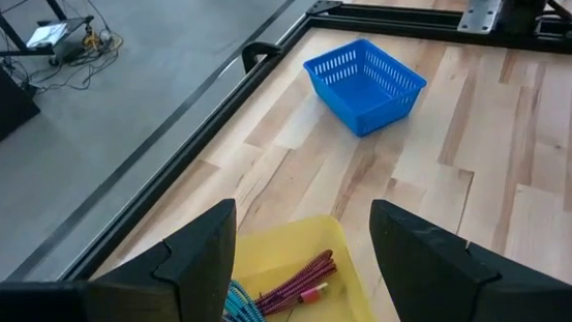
the depth at the spot @ (241,313)? Tell me briefly. -> 31.9 cm from the camera.
distance the spot at (162,121) and the spot @ (241,313)
Tell me briefly. -> Looks like 184.4 cm.
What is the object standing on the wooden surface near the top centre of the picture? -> It is a blue plastic basket with slotted sides.
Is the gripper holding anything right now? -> No, nothing between its fingertips.
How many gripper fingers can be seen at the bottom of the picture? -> There are two black gripper fingers.
